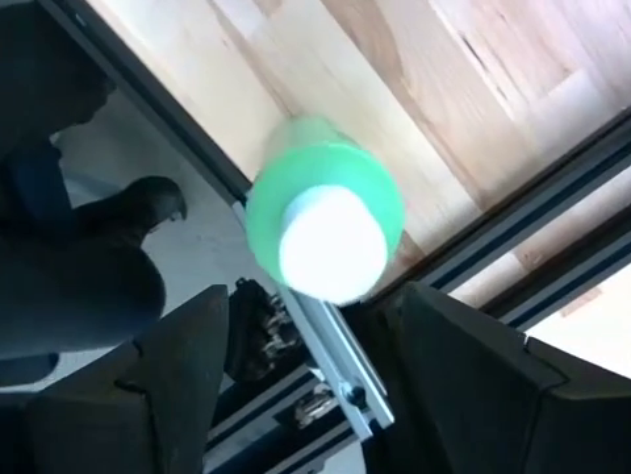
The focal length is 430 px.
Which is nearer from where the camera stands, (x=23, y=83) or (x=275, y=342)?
(x=275, y=342)

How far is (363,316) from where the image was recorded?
0.932 ft

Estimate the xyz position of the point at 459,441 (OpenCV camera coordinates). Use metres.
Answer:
(0.027, 0.039, 0.083)

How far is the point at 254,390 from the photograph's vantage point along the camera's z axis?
1.040 feet

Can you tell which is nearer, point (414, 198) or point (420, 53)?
point (420, 53)

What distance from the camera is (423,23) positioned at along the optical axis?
0.240 metres

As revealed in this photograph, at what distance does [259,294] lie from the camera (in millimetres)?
329

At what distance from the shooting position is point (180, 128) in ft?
0.826

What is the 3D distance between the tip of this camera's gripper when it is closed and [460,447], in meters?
0.042

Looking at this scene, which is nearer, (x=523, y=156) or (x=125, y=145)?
(x=523, y=156)

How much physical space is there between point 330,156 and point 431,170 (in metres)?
0.159

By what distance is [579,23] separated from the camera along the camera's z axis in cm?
24.3

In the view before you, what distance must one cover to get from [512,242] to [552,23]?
0.406 feet

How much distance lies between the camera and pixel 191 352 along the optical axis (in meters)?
0.073

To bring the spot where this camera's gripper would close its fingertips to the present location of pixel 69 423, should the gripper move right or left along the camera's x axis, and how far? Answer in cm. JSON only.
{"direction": "left", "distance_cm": 2.6}

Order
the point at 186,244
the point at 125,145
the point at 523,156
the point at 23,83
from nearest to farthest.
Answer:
the point at 523,156, the point at 23,83, the point at 125,145, the point at 186,244

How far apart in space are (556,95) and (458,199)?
0.260 feet

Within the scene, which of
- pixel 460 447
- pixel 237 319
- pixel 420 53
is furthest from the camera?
pixel 237 319

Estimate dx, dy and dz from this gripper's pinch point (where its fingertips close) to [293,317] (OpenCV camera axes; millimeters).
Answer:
(-15, 25, 119)

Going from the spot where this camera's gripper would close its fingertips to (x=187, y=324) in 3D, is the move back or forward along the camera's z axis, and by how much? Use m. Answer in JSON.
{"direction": "back", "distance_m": 0.031}

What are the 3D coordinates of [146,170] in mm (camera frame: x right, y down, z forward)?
(-391, -153, 963)

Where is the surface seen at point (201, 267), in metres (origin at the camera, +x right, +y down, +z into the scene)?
(-0.291, 0.079, 1.077)

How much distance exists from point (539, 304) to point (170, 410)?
0.277 meters

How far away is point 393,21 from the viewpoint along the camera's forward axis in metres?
0.238

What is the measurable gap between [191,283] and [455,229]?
3.001 ft

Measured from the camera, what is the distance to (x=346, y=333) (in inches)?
8.78

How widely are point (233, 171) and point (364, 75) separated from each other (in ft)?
0.313
